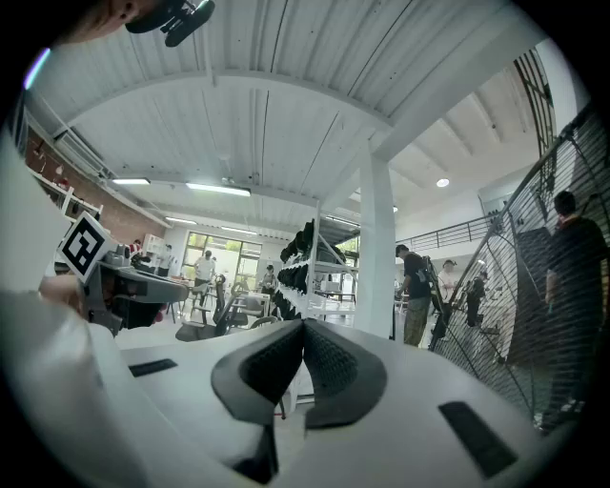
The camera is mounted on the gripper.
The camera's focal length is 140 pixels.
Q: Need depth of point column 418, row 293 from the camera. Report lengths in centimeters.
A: Roughly 165.3 cm.
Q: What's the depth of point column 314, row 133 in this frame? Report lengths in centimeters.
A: Close to 139.7 cm.
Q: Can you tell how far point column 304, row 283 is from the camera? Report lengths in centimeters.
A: I'd say 116.4 cm.
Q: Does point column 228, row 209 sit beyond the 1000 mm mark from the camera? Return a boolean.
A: True
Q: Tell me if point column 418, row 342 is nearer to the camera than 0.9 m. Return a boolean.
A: False
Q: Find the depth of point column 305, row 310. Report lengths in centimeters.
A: It's about 109.1 cm away.
